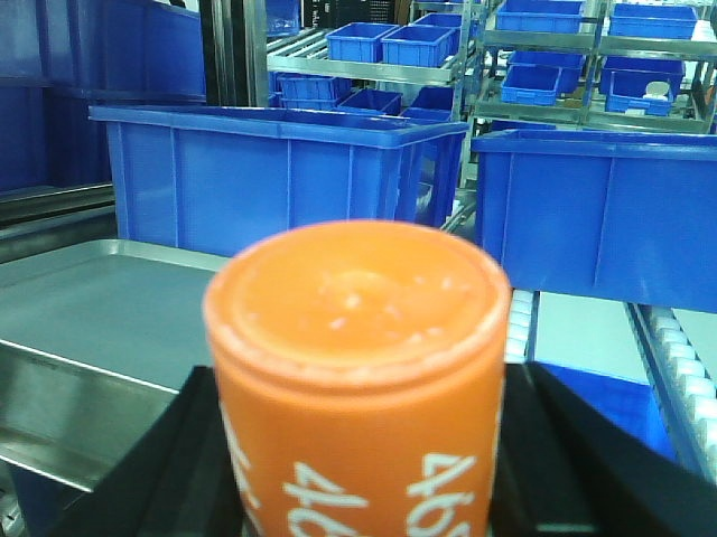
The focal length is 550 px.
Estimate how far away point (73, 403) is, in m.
0.38
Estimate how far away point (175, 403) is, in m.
0.10
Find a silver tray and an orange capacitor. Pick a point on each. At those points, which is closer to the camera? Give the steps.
Silver tray: at (102, 303), depth ≈ 49.3 cm
Orange capacitor: at (356, 358), depth ≈ 7.0 cm
Comparison: 7.0 < 49.3
Answer: orange capacitor
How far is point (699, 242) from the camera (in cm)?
56.1
